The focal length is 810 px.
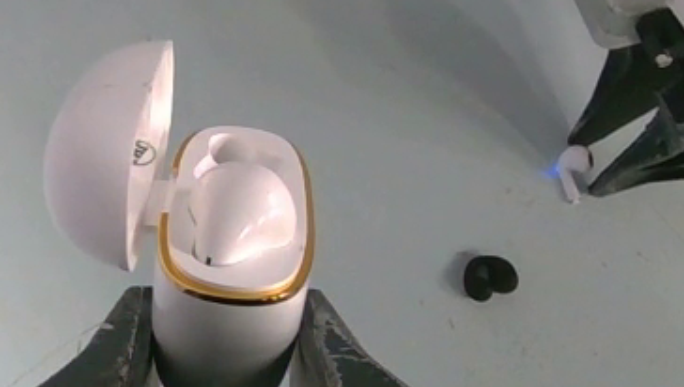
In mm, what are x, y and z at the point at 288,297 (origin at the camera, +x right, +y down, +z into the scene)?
(-8, 14, 112)

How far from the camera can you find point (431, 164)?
43.2cm

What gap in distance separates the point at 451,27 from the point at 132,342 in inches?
15.37

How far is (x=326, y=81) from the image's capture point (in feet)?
1.402

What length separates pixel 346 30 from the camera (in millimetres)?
445

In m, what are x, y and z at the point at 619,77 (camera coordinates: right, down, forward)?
(0.130, -0.055, 0.406)

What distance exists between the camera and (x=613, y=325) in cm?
43.5

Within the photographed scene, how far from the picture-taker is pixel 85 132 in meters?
0.107

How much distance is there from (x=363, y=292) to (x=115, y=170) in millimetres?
292

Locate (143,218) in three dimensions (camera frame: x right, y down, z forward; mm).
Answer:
(-28, 4, 110)

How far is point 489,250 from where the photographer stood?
425mm

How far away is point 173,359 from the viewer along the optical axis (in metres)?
0.118

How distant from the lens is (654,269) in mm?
459

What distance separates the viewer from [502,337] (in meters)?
0.408

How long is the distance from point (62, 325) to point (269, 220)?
24.9 centimetres

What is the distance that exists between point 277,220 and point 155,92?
0.026 m
